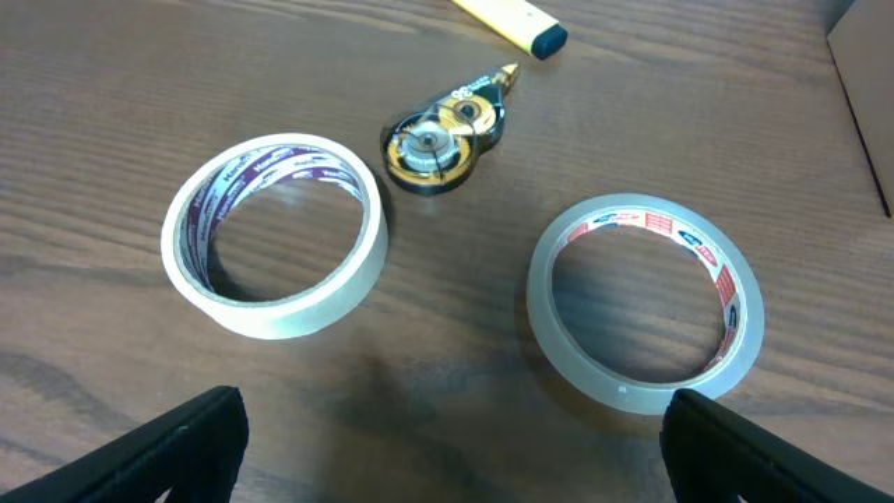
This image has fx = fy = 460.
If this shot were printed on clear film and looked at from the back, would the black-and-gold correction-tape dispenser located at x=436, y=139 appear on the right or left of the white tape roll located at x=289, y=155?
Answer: left
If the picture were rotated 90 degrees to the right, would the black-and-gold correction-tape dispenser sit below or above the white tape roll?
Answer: below
